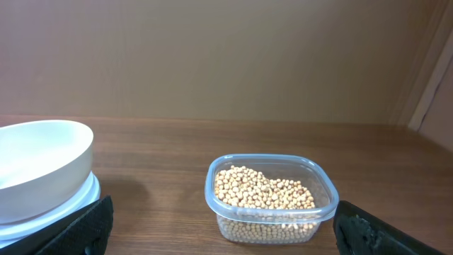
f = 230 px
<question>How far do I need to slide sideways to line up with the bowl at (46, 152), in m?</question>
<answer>0.28m left, more or less.</answer>
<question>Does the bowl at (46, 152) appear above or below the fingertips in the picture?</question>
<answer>The bowl at (46, 152) appears above the fingertips in the picture.</answer>
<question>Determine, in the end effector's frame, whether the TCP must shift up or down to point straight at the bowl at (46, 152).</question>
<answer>It's down.</answer>
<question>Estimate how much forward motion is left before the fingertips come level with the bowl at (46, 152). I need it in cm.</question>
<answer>It's 23cm.</answer>
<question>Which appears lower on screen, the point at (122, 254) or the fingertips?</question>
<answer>In the picture, the point at (122, 254) appears lower than the fingertips.</answer>
